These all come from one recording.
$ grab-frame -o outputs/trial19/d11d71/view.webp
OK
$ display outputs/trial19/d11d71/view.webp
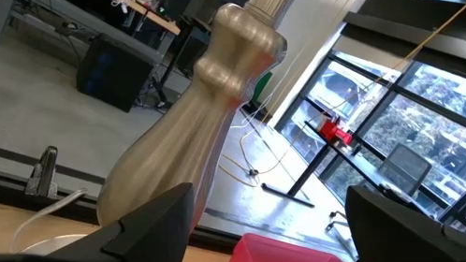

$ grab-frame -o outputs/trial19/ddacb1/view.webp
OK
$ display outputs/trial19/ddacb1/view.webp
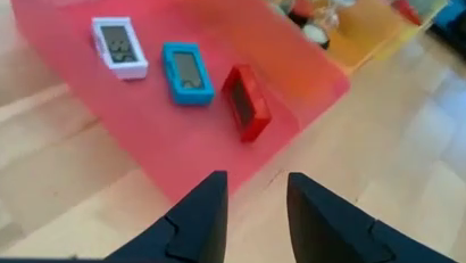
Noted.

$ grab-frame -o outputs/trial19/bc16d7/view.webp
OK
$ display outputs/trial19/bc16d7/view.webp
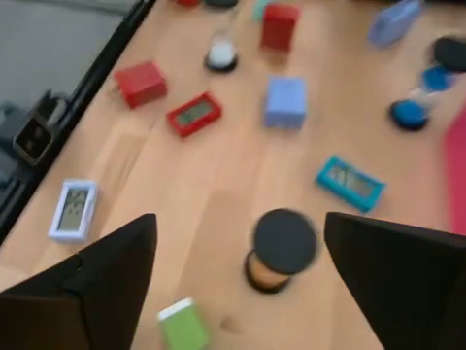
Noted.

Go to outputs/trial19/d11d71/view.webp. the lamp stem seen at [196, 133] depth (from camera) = 0.5 feet.
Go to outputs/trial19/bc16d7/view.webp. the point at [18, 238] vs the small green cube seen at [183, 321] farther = The point at [18, 238].
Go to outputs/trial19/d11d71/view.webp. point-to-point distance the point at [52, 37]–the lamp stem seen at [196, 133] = 11.2 feet.
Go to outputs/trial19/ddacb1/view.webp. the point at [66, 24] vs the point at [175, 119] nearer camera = The point at [66, 24].
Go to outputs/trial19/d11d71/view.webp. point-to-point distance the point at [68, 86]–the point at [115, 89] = 1.1 feet.
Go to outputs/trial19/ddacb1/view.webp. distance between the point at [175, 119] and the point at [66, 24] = 0.4 feet.
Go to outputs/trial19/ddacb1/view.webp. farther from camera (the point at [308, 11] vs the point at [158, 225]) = The point at [308, 11].
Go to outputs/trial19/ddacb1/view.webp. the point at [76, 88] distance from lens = 0.9 feet.
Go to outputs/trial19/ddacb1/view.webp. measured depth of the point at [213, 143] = 1.0 feet.
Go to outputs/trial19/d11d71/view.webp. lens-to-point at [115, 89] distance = 8.4 feet.
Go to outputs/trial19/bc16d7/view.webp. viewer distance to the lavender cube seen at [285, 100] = 1.2 feet.
